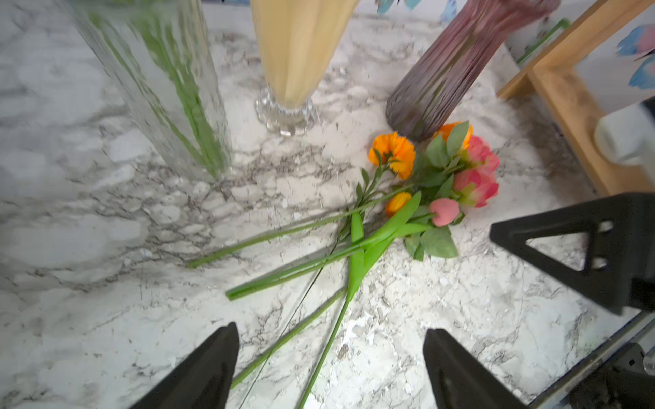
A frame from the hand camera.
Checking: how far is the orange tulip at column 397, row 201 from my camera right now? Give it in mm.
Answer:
339
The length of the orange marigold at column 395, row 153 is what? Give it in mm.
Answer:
71
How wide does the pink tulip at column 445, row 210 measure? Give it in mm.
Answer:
37
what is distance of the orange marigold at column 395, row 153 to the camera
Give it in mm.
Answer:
351
